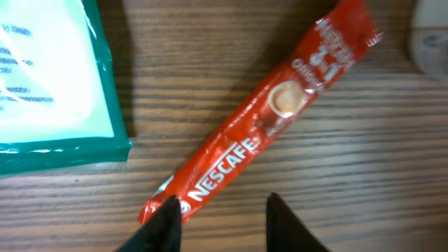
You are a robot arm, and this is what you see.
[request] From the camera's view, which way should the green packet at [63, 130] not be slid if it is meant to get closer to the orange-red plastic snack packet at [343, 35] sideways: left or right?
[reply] left
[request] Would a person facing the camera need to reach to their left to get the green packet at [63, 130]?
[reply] no
